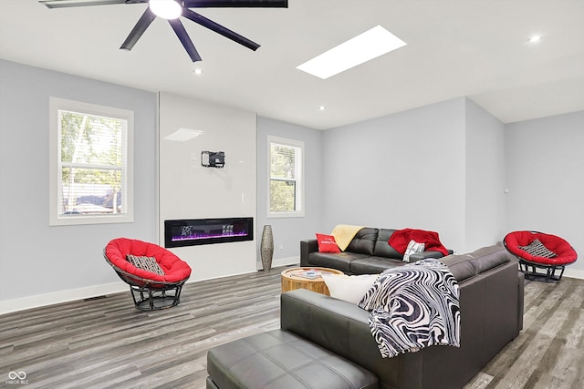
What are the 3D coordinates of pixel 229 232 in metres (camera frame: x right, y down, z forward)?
(-1.10, 0.68, 5.38)

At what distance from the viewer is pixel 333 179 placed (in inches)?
267

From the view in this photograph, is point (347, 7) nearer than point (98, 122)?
Yes

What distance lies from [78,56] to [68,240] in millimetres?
2290

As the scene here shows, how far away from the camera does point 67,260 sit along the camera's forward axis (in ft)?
13.0

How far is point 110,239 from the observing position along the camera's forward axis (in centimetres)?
429

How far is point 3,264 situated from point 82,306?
1.00 m

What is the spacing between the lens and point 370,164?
6023 millimetres

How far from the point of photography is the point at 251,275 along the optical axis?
5.35 meters

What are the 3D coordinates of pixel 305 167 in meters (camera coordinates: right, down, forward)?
(0.29, -0.61, 6.74)

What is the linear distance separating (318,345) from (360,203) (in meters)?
4.65

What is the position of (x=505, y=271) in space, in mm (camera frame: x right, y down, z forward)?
(1755, 639, 2510)

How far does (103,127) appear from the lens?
4.31 m

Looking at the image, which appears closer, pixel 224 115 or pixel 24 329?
pixel 24 329

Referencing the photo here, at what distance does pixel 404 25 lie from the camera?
110 inches

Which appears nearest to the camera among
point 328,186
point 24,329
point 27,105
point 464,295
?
point 464,295

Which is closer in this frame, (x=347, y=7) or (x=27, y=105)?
(x=347, y=7)

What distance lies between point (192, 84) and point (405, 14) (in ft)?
9.52

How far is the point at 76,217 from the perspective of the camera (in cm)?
404

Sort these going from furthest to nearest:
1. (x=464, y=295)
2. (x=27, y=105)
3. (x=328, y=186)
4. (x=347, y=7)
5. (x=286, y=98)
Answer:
1. (x=328, y=186)
2. (x=286, y=98)
3. (x=27, y=105)
4. (x=347, y=7)
5. (x=464, y=295)

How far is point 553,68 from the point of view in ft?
12.1

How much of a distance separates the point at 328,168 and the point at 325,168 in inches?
3.6

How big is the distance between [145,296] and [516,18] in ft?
17.0
